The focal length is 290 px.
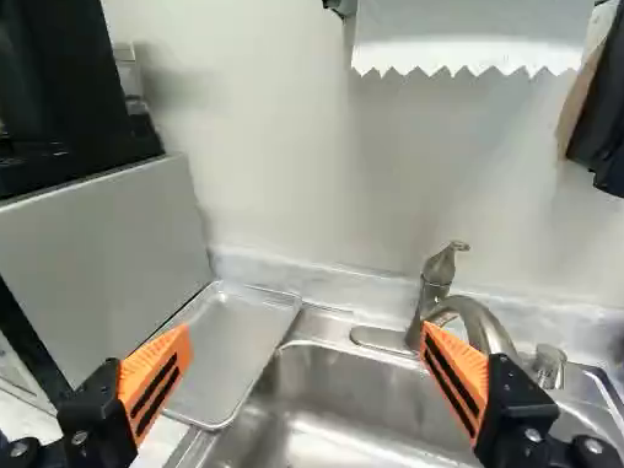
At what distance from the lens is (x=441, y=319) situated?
41.9cm

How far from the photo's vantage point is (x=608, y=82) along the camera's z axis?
0.352 metres

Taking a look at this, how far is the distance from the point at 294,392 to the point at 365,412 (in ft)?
0.474

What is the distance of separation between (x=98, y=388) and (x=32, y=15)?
425 mm

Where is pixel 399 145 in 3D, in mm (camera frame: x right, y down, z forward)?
(145, -144, 508)

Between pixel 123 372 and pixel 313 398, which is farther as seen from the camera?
pixel 313 398

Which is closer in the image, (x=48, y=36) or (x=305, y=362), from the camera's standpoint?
(x=48, y=36)

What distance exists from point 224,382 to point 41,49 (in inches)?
19.28

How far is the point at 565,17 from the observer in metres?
0.255

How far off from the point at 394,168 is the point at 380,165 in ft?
0.085

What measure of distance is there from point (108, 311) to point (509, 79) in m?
0.673

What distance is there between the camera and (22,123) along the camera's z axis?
1.180ft

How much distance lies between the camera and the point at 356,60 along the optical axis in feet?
1.022

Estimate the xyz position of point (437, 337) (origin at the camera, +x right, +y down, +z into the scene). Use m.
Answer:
(0.068, 0.057, 0.156)

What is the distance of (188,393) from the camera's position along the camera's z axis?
42.9cm

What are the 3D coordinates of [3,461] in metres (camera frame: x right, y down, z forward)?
(-0.103, 0.075, 0.083)

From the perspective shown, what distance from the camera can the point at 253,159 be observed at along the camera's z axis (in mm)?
594

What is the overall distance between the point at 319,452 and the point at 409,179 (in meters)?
0.539

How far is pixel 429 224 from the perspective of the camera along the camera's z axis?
54.4 cm

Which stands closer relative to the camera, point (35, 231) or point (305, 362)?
point (35, 231)

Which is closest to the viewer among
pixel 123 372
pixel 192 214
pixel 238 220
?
pixel 123 372

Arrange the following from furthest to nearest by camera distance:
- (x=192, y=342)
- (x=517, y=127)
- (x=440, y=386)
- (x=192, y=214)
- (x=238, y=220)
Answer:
(x=238, y=220) → (x=192, y=214) → (x=192, y=342) → (x=517, y=127) → (x=440, y=386)

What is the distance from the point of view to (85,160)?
1.289 ft
